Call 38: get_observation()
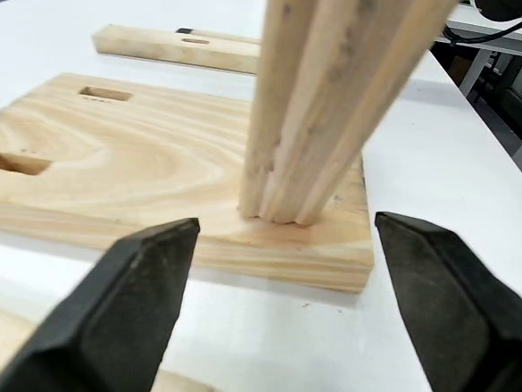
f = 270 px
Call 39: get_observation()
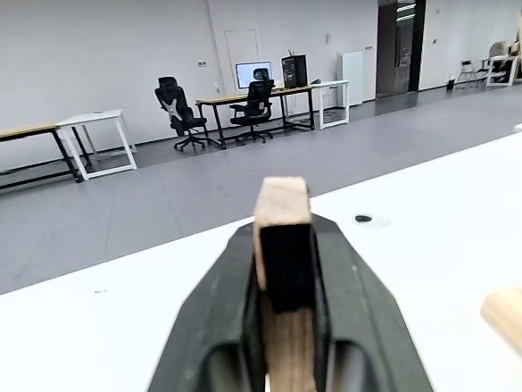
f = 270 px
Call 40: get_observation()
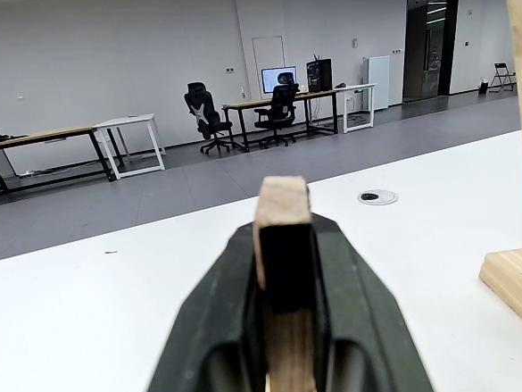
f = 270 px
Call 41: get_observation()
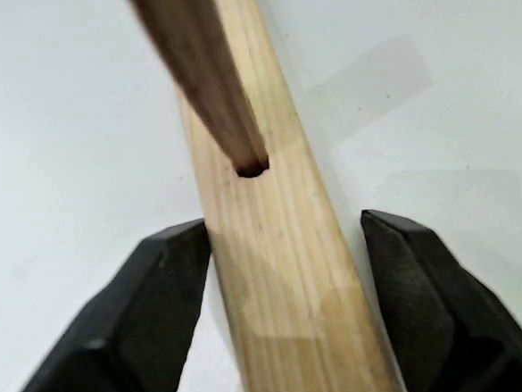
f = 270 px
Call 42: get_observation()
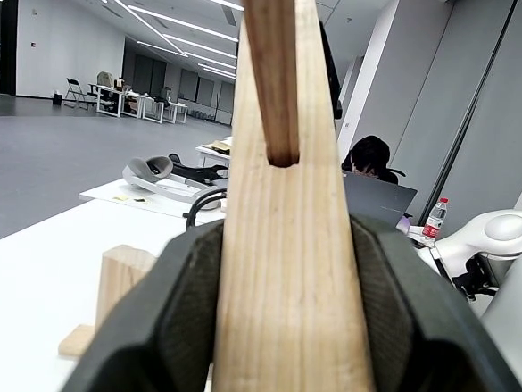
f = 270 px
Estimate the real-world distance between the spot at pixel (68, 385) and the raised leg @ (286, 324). 4.6 centimetres
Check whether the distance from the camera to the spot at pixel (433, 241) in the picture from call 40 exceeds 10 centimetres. yes
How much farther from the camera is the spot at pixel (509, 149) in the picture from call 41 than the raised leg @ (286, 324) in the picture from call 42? 3.0 centimetres
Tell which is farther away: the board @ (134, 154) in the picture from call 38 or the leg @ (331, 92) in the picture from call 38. the board
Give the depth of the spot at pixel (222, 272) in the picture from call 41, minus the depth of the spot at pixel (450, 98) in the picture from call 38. -26.6 centimetres
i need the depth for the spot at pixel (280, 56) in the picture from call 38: 7.6 centimetres
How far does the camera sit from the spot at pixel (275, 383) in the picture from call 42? 6.5 centimetres
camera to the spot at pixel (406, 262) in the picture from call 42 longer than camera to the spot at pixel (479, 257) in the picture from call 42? no
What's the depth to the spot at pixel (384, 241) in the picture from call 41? 7.7 centimetres
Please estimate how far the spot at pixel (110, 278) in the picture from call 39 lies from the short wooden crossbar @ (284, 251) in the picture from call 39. 41.9 centimetres
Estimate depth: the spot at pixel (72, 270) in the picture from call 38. 14.0 centimetres
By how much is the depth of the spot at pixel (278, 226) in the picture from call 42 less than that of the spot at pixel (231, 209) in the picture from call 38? 5.6 centimetres
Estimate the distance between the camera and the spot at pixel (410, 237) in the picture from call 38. 7.1 centimetres
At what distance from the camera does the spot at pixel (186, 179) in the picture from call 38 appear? 15.5 centimetres
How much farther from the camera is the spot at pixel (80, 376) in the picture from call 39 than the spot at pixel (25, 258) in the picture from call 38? 11.6 centimetres
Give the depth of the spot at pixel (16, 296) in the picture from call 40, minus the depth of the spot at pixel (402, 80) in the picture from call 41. 21.1 centimetres
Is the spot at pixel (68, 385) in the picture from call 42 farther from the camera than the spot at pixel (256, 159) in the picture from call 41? no
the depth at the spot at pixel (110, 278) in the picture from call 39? 40.1 centimetres
